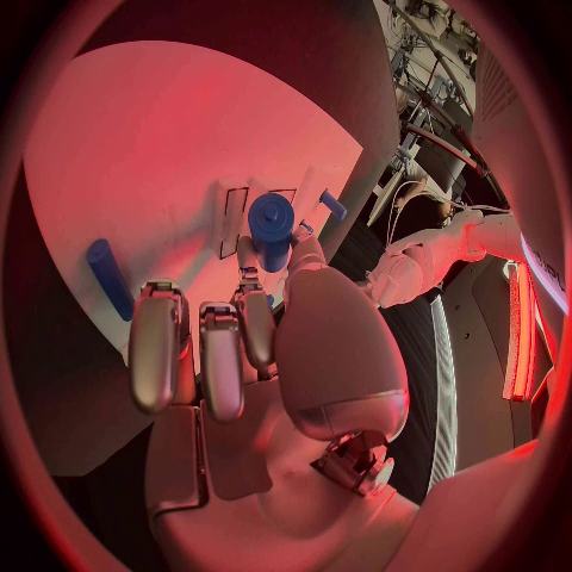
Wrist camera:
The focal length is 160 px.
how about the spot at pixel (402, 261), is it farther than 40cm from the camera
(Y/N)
N

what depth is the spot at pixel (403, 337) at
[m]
1.343m from the camera.

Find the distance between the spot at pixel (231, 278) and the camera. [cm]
About 19.1cm.

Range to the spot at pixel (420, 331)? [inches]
Roughly 61.4in.

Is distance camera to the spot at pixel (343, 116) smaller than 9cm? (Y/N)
N

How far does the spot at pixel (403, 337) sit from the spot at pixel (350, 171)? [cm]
Roughly 168.0cm in a straight line.

